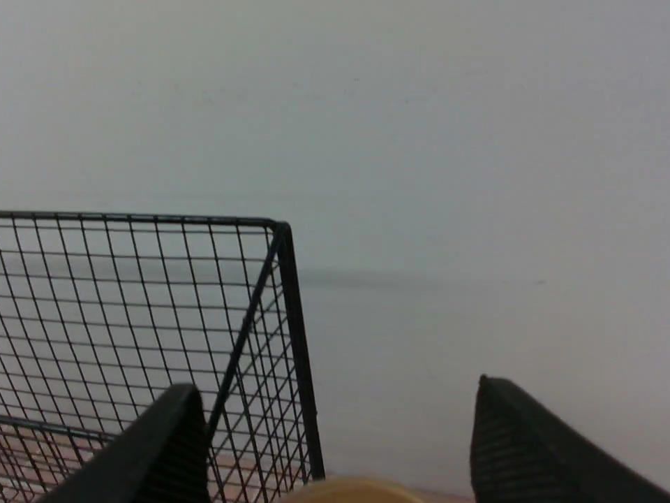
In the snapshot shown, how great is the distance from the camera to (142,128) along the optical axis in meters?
0.367

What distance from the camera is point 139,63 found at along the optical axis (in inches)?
13.72

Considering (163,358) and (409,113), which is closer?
(409,113)

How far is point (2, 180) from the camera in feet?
1.389

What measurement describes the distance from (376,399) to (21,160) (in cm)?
27.6

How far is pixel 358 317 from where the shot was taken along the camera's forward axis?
37.5cm

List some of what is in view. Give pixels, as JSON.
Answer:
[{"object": "tan cap", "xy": [352, 490]}]

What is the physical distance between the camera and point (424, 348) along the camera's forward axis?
37.0cm

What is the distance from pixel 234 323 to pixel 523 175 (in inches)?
8.06

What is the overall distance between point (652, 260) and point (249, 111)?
21.3cm

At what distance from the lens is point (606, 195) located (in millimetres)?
298

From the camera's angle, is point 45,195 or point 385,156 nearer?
point 385,156

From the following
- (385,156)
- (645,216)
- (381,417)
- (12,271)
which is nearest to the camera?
(645,216)

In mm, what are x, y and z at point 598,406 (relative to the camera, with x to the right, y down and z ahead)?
(143, 84, 349)

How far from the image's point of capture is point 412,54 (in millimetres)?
298

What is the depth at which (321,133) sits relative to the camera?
0.331 meters

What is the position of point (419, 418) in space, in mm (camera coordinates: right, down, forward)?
(53, 104, 394)

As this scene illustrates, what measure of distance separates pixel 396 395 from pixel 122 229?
8.00 inches
